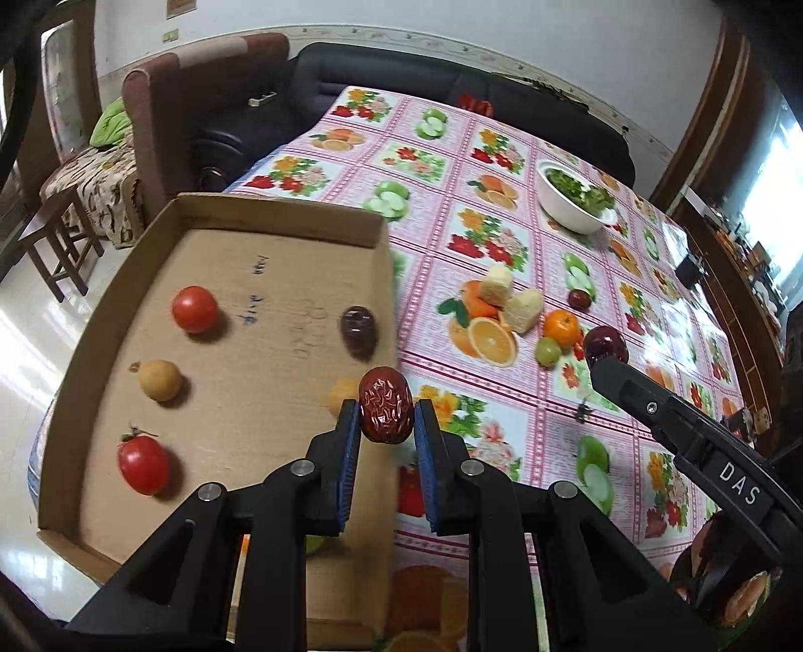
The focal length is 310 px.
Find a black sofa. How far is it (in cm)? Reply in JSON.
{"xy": [451, 74], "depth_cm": 105.1}
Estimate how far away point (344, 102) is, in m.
0.435
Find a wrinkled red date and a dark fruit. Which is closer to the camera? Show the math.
Wrinkled red date: pixel (384, 410), depth ≈ 11.6 cm
Dark fruit: pixel (358, 327), depth ≈ 19.7 cm
Depths: 11.6 < 19.7
Answer: wrinkled red date
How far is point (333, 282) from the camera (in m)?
0.246
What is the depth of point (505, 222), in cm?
35.2
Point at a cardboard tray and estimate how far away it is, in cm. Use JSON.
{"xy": [282, 220], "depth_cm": 25.5}
